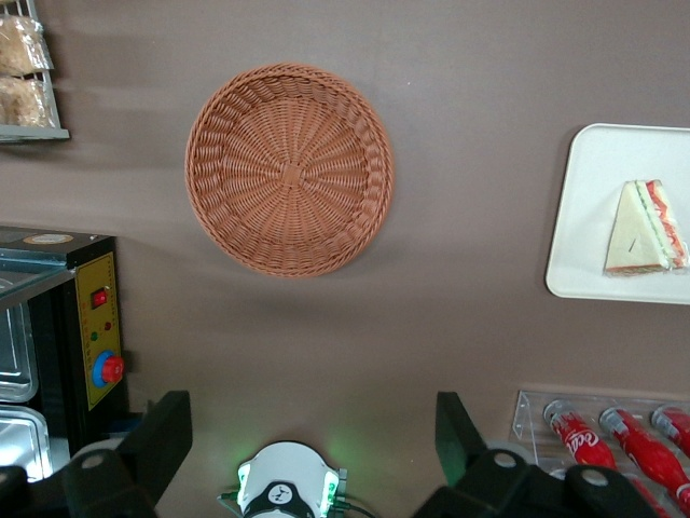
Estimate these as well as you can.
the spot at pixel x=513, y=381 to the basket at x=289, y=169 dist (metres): 0.517
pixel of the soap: no soap visible
